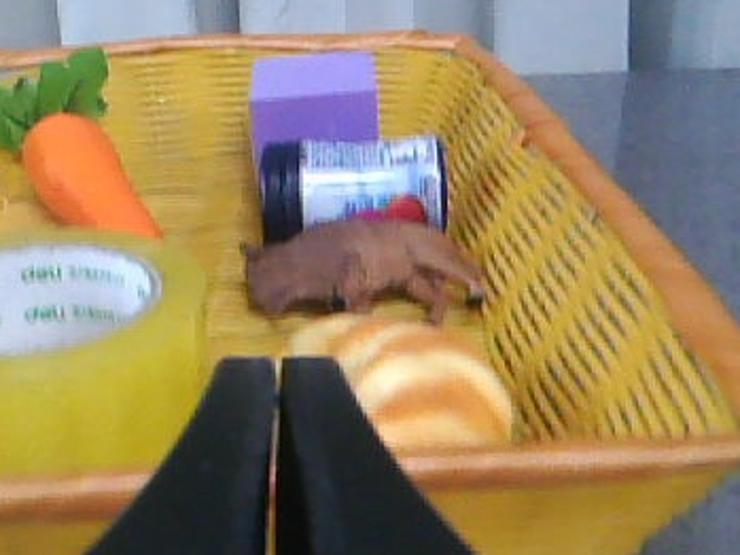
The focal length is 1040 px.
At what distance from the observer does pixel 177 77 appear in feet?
1.741

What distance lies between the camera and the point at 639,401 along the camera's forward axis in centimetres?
29.2

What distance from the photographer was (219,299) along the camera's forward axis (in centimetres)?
42.4

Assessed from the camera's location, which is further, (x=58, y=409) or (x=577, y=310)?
(x=577, y=310)

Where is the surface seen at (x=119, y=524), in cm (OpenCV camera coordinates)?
(-1.9, 1.8, 7.9)

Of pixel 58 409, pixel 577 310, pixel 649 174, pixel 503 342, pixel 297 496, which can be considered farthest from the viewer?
pixel 649 174

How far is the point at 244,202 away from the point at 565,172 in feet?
0.584

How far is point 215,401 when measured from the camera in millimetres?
100

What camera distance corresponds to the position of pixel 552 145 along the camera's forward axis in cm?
40.7

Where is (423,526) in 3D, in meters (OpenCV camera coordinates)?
(0.004, 0.019, 0.083)

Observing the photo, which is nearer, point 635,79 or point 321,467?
point 321,467

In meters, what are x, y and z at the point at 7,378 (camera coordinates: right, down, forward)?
(-0.096, 0.027, 0.274)

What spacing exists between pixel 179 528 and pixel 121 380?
21.4cm

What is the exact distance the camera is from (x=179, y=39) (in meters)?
0.527

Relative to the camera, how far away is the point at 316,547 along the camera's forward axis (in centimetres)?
7.9

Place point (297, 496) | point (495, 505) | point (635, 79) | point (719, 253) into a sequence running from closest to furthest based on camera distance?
point (297, 496) → point (495, 505) → point (719, 253) → point (635, 79)

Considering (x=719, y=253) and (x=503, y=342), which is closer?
(x=503, y=342)

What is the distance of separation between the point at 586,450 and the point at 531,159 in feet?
0.679

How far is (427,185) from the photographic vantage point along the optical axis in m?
0.437

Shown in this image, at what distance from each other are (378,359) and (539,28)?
47.6 cm

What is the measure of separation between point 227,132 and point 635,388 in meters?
0.307

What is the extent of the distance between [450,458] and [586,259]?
0.450 feet

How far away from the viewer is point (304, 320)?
409 mm
